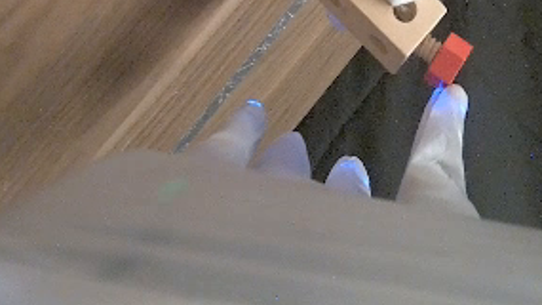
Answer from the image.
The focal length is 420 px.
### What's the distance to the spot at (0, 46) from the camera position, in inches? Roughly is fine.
8 in, roughly.

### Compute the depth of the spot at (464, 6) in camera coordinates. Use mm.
It's about 580 mm away.

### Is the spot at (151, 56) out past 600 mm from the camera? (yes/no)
no

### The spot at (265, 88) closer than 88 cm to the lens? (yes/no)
yes

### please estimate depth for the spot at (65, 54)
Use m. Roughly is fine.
0.23 m, roughly.

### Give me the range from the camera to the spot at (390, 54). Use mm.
The spot at (390, 54) sits about 196 mm away.

